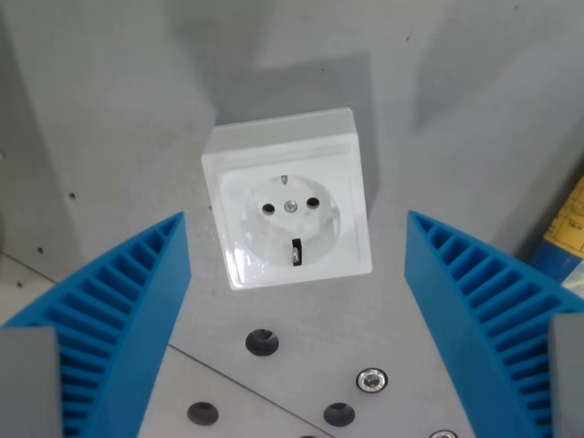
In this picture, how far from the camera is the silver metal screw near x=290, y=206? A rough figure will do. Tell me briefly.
9 inches from the camera.

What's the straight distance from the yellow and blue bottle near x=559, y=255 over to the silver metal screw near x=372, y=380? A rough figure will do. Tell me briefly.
About 5 inches, straight-line.

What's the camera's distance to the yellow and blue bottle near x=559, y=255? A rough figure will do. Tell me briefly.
It's about 10 inches away.

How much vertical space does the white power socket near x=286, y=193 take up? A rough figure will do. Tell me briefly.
Its top is 2 inches up.

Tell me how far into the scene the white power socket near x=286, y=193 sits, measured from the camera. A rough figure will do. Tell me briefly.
It's 9 inches away.

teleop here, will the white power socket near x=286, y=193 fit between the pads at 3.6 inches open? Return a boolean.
True

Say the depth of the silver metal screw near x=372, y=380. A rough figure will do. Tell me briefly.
Around 12 inches.

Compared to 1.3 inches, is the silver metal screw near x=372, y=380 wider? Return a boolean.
False

